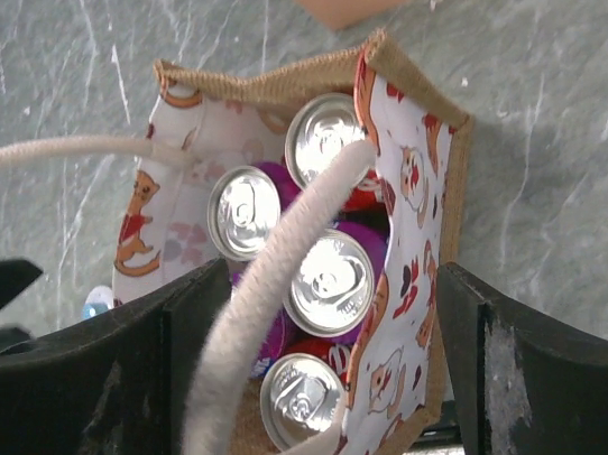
how far forward along the tool axis is the purple can at (330, 298) relative to the finger tips
Answer in centimeters. Leave out the unit. -> 2.8
What distance is the bag at (214, 123) from the robot's fingertips? Answer in centimeters. Leave out the unit. -> 15.7
How far ahead of the fingertips is the red can at (337, 354), measured along the gripper's pointing direction? Answer in centimeters. Leave out the unit. -> 0.9
Side offset from my fingertips to the purple can at (330, 298)? Answer in centimeters. Leave out the unit. Use signs: + is right. -> -0.7
